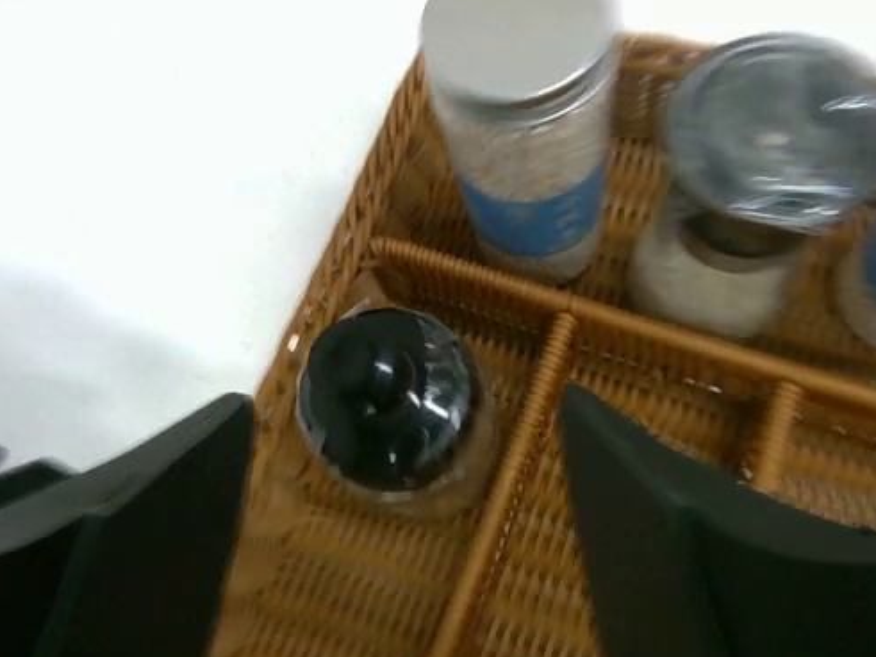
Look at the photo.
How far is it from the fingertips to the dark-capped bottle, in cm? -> Approx. 5.3 centimetres.
